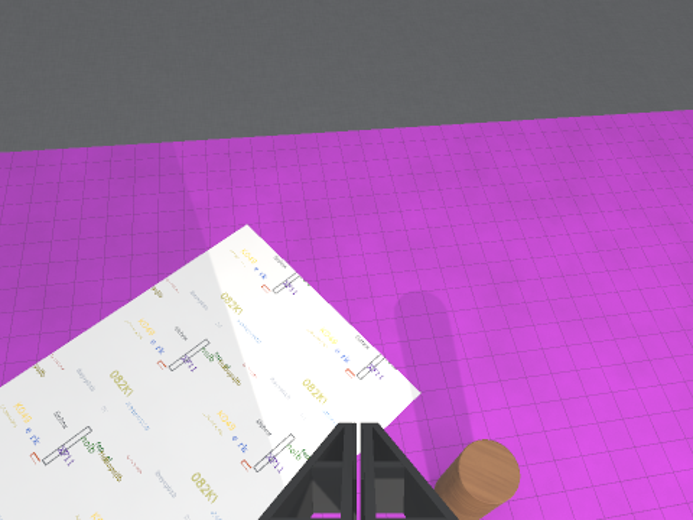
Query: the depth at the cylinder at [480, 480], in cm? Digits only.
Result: 34.0
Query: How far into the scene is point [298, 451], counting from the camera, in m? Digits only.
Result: 0.417
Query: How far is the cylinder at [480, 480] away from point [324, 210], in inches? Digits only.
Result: 11.0
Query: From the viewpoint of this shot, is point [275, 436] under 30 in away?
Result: yep
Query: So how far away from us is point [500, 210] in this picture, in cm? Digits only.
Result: 55.1
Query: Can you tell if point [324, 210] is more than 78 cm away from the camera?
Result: nope
